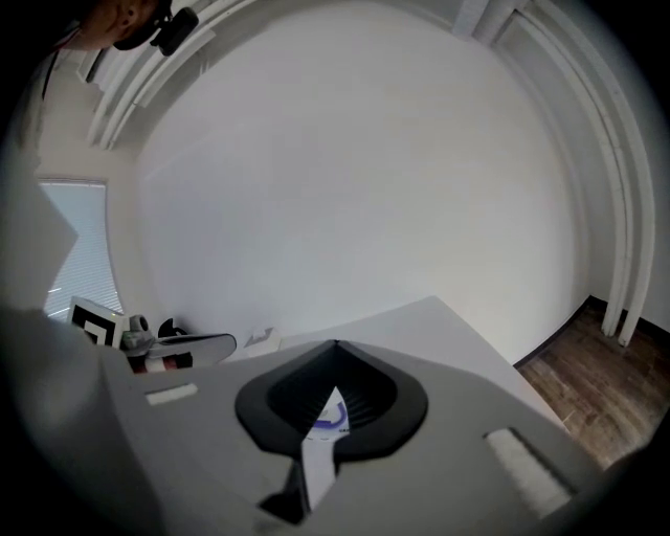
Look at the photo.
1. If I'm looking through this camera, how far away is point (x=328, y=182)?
50.0 cm
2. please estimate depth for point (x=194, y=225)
61.4 cm
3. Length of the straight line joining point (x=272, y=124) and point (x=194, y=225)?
60.1 cm
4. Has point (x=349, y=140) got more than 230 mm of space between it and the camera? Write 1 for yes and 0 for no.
1
